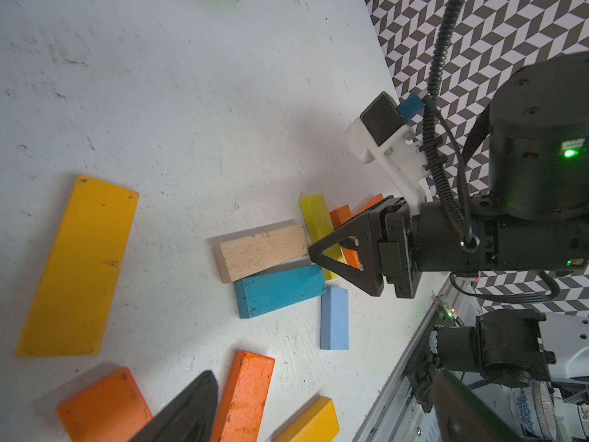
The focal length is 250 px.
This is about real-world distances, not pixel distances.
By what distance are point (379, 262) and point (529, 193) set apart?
0.101 m

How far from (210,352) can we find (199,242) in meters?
0.076

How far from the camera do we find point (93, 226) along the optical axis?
14.7cm

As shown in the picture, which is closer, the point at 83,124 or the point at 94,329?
the point at 94,329

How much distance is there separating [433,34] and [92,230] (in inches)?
27.73

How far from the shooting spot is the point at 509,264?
0.162 m

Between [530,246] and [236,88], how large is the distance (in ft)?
0.908

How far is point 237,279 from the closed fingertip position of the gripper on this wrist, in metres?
0.118

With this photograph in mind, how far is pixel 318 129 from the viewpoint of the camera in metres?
0.337

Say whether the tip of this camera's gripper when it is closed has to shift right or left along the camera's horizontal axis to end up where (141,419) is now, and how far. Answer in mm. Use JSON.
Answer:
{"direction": "left", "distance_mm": 92}

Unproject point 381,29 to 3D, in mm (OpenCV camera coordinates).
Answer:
(218, -440, 618)

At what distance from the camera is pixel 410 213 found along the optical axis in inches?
7.71

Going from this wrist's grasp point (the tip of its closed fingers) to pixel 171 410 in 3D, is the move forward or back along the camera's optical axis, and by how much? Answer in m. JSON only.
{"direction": "back", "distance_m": 0.023}

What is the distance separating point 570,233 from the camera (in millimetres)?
138

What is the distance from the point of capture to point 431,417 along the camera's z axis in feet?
1.065

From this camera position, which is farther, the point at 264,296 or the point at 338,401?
the point at 338,401

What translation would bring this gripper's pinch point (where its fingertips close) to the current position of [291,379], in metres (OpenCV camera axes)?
(-0.010, 0.078, 0.123)

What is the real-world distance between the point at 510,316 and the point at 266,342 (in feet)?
1.034

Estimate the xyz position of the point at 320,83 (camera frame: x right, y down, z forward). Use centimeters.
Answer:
(4.1, -18.9, 37.2)

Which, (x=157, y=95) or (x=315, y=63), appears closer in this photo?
(x=157, y=95)

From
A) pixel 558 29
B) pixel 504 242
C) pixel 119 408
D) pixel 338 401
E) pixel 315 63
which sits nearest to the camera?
pixel 119 408

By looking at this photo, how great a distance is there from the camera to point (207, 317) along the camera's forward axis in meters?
0.185

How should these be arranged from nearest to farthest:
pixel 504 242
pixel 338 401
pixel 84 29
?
pixel 504 242 → pixel 84 29 → pixel 338 401

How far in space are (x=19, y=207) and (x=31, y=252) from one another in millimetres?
23

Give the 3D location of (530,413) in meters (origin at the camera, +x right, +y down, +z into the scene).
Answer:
(0.538, 0.410, 0.501)

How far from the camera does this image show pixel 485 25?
0.489 metres

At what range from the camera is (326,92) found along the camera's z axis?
377mm
